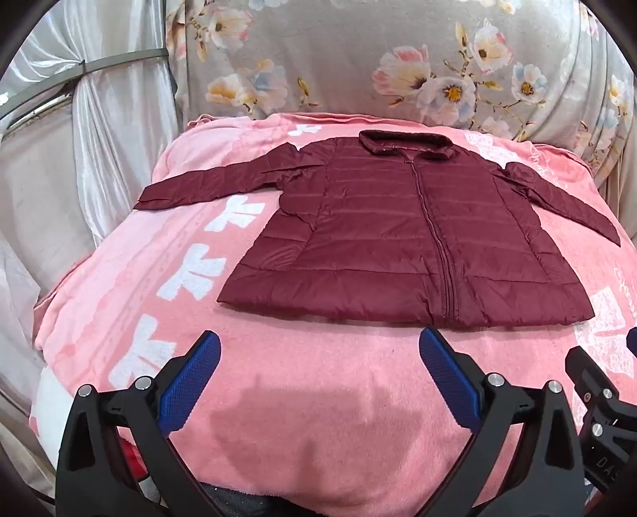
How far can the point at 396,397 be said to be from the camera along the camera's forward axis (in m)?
0.192

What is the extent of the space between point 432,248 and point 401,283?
74mm

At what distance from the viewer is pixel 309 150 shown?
0.570m

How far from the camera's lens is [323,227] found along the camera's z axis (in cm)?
34.9

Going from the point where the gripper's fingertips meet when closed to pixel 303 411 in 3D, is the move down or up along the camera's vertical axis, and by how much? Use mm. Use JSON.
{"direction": "down", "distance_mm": 105}

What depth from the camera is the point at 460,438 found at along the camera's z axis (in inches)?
5.80

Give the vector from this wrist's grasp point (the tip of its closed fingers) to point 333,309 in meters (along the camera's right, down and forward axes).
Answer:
(0.015, 0.015, 0.109)

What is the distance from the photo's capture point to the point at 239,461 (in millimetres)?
154

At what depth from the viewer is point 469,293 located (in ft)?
0.737

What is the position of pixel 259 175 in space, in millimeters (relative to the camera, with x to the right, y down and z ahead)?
(-126, -178, 496)

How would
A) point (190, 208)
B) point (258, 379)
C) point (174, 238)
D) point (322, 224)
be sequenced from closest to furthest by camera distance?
point (258, 379), point (322, 224), point (174, 238), point (190, 208)

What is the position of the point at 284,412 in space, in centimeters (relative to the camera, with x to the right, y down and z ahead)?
(-3.1, 14.1, 19.2)

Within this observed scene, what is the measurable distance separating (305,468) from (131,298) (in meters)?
0.344

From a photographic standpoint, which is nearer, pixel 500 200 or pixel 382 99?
pixel 500 200

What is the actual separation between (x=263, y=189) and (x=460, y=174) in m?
0.427

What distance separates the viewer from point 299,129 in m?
0.707

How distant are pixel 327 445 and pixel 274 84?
2.879 feet

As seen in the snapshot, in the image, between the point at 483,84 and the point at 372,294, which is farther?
the point at 483,84

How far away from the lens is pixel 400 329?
0.790 feet

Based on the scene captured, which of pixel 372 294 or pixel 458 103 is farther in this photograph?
pixel 458 103

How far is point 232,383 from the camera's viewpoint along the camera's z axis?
213 mm

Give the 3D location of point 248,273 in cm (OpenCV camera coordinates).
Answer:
(-8.5, 1.8, 29.3)

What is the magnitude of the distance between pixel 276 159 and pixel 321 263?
1.176 feet

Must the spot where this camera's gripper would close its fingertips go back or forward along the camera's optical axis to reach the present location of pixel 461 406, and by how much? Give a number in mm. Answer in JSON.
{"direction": "back", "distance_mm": 67}

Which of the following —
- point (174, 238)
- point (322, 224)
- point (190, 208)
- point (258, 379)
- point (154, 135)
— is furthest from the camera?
point (154, 135)

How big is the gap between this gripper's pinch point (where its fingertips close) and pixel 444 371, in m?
0.071

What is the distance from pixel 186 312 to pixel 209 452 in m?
0.179
